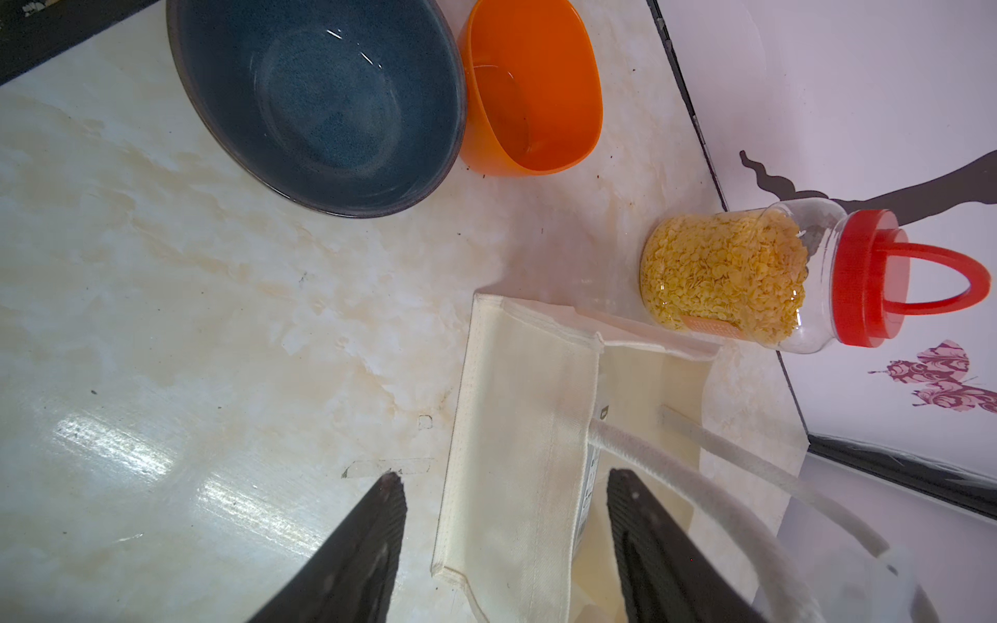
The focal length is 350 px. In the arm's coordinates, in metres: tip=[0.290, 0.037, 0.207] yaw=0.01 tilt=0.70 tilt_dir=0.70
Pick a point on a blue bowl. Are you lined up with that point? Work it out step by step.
Blue bowl: at (317, 103)
Where the gripper would land if lowered vertically: (360, 361)
Gap right in the picture ~ -0.024 m
Gap up in the picture ~ 0.164 m
Picture right, in the arm's axes = (cos(yaw), sin(yaw)) = (cos(0.01), sin(0.01)) = (1.000, 0.010)
Picture up, in the arm's axes = (-sin(yaw), cos(yaw)) = (-0.010, 1.000)
Move = gap right * picture right + gap up * picture up = -0.024 * (1.000, 0.010) + 0.164 * (-0.010, 1.000) = (-0.026, 0.164) m
Target = tip + move = (0.290, 0.037) + (-0.026, 0.164) = (0.264, 0.201) m
Distance to move = sqrt((-0.026)**2 + 0.164**2) = 0.166 m
Lined up (within 0.02 m)? 0.166 >= 0.02, so no
